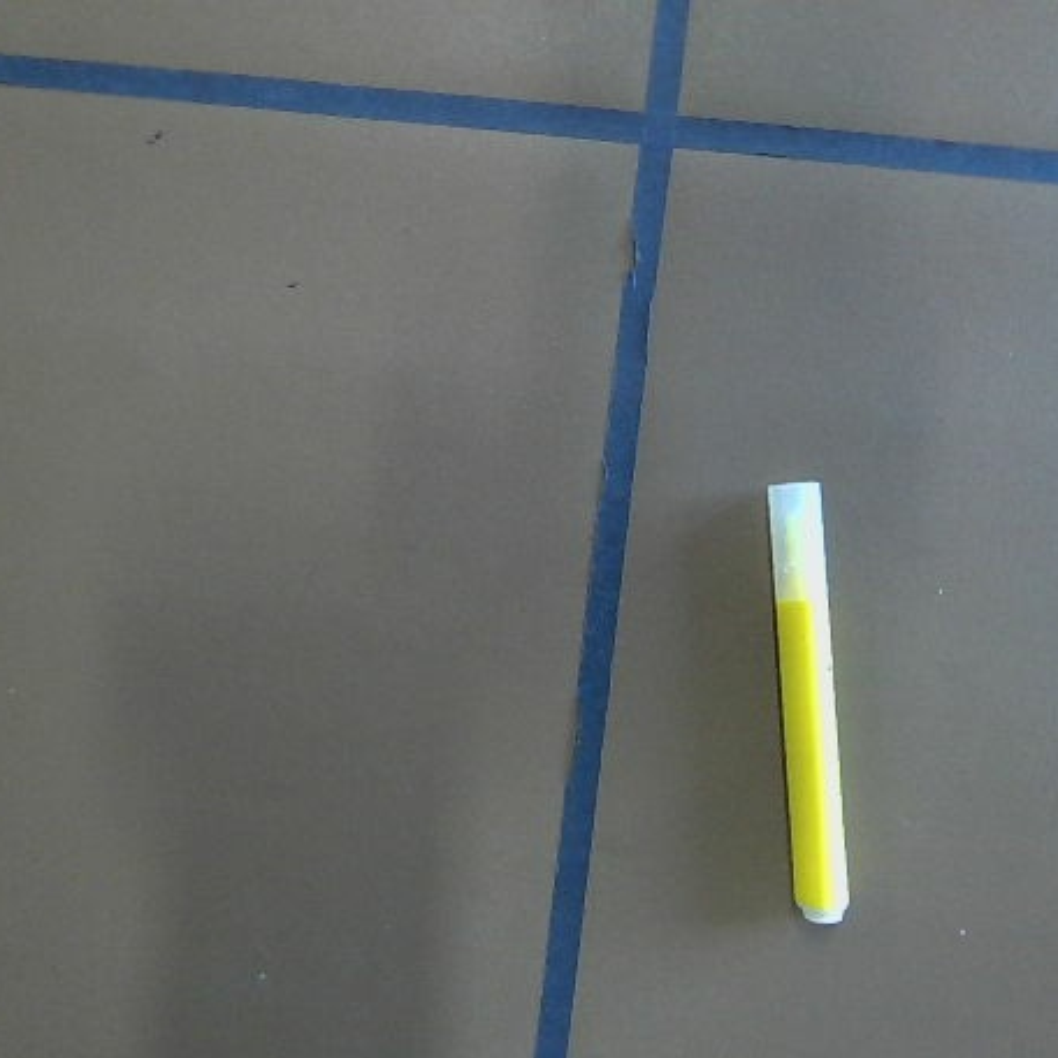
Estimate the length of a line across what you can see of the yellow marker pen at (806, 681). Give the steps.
Physical size ≈ 13.4 cm
Edges: (793, 483), (823, 923)
Apparent size = √((823 - 793)² + (923 - 483)²) = 441 px
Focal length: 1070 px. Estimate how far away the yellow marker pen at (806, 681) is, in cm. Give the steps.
Distance from the camera = focal length · physical size / apparent size = 1070 · 13.4 / 441 = 32.5 cm
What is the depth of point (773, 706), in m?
0.334
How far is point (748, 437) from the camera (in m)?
0.335
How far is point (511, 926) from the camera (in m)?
0.338
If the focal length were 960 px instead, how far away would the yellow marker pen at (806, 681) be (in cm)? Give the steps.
Distance from the camera = focal length · physical size / apparent size = 960 · 13.4 / 441 = 29.2 cm
